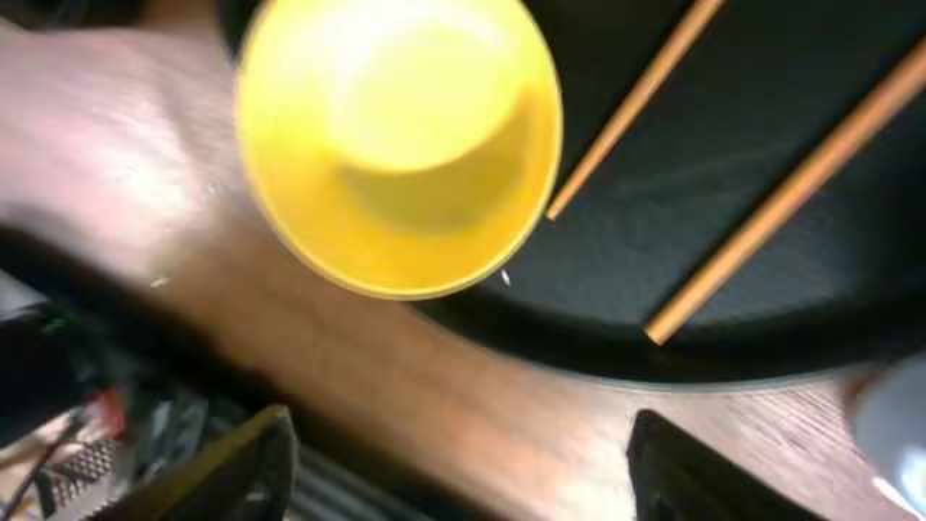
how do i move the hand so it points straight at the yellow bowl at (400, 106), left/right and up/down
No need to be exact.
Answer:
left 3 cm; up 5 cm
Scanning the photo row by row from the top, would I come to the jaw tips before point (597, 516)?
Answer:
yes
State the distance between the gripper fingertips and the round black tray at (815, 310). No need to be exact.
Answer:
18 cm
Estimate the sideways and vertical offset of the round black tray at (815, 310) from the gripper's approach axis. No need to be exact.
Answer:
right 15 cm; down 3 cm
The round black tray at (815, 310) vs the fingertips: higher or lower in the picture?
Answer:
higher
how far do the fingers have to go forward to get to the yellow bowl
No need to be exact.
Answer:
14 cm
